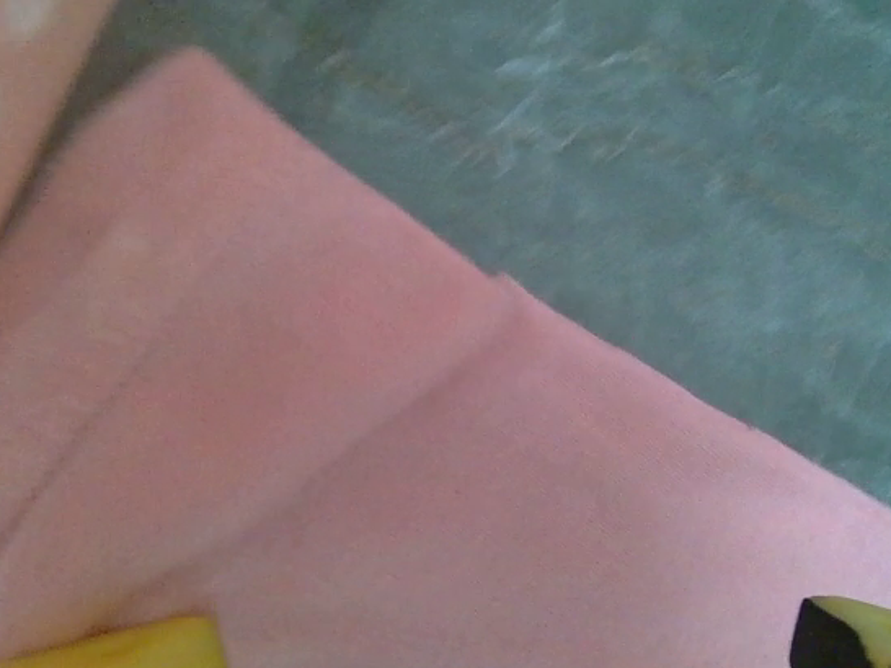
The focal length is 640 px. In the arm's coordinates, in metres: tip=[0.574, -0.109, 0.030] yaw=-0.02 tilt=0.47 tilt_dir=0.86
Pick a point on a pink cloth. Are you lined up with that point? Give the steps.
Pink cloth: at (485, 556)
Going straight down, the gripper lands at: (481, 602)
Gap right in the image ≈ 0.001 m
Gap up in the image ≈ 0.008 m
Image right, in the arm's axes = (cos(yaw), sin(yaw)) = (cos(-0.02), sin(-0.02)) = (1.000, -0.020)
Image up, in the arm's axes = (-sin(yaw), cos(yaw)) = (0.020, 1.000)
Move = gap right · image right + gap up · image up = 0.001 · (1.000, -0.020) + 0.008 · (0.020, 1.000) = (0.001, 0.008) m
New position = tip + move = (0.574, -0.109) + (0.001, 0.008) = (0.575, -0.101) m
Distance to move = √(0.001² + 0.008²) = 0.008 m
Lined up (within 0.02 m)? 0.008 < 0.02, so yes
